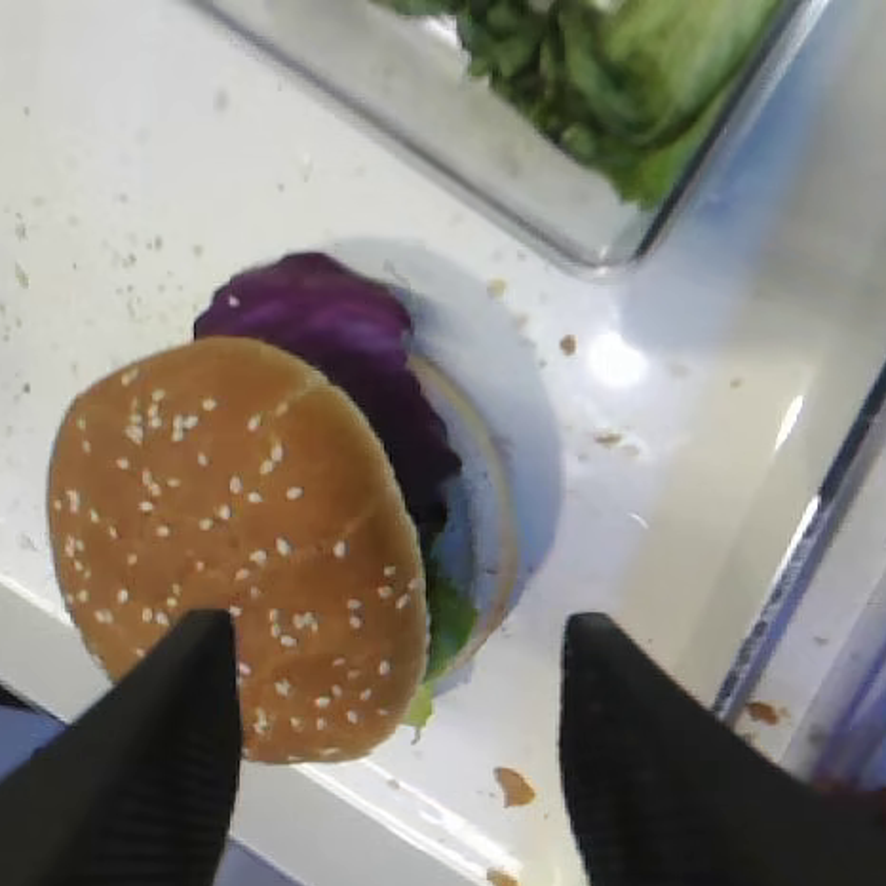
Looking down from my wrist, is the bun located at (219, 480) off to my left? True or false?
true
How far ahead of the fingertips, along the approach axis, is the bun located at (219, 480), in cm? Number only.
5.2
